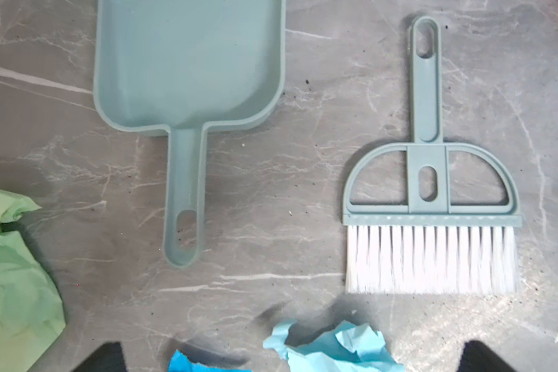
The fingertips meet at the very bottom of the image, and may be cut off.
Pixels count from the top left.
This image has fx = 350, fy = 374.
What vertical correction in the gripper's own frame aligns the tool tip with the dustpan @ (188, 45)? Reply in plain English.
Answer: The up/down offset of the dustpan @ (188, 45) from the tool axis, in the end effector's frame, is 4.7 cm up.
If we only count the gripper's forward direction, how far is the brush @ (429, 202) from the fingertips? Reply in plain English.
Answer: The along-axis distance from the fingertips to the brush @ (429, 202) works out to 12.8 cm.
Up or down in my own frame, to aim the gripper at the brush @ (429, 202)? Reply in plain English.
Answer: For pointing at the brush @ (429, 202), the required vertical shift in gripper coordinates is down.
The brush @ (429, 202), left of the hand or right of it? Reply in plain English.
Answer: The brush @ (429, 202) is positioned to the gripper's right.
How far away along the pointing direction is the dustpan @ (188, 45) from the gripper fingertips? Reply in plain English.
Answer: For the fingertips to be even with the dustpan @ (188, 45), the arm must advance 19.1 cm.
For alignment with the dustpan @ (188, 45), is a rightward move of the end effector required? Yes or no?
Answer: No
